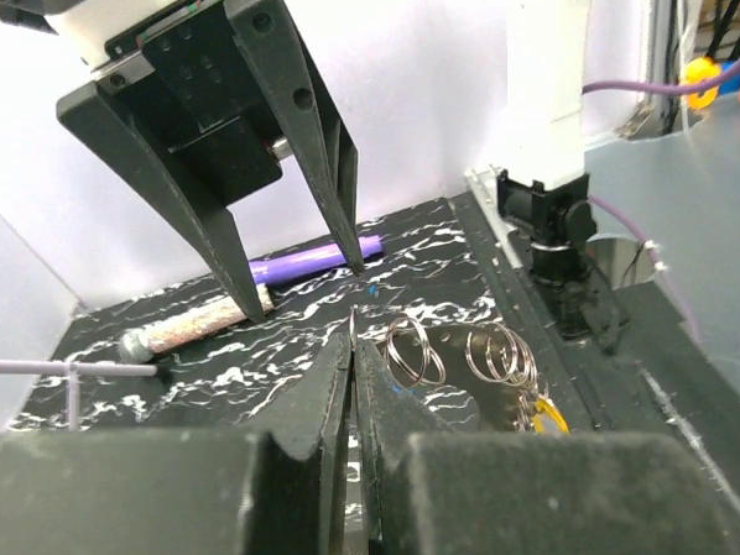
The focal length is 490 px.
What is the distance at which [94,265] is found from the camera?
84.9cm

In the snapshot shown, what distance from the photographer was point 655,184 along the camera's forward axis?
2.142 feet

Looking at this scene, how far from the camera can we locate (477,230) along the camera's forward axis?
2.300 ft

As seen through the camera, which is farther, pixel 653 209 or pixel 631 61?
pixel 631 61

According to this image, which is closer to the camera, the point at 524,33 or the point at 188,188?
the point at 188,188

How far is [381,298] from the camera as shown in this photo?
64.7cm

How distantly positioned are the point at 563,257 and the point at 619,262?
0.295 feet

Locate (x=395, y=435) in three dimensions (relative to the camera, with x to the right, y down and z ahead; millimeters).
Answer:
(4, 24, 74)

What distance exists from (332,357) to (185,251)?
0.792m

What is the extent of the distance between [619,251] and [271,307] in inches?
17.91

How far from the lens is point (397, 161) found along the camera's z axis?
78.2 cm

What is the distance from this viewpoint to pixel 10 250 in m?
0.777

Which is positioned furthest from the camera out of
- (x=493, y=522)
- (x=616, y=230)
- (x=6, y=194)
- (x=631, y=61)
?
(x=6, y=194)

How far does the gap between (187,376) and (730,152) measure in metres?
0.790

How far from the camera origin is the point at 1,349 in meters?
0.714

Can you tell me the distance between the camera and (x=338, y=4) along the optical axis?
0.639 m

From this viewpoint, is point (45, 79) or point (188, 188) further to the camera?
point (45, 79)

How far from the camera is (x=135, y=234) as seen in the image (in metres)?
0.814

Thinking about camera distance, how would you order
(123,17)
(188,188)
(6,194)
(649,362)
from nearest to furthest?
(123,17), (188,188), (649,362), (6,194)

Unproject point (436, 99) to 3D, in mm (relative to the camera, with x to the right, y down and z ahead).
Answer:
(99, -266, 730)

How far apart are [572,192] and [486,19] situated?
329 mm

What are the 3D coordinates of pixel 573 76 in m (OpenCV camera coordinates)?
(0.172, -0.170, 0.414)

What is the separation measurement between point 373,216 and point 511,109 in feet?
1.248
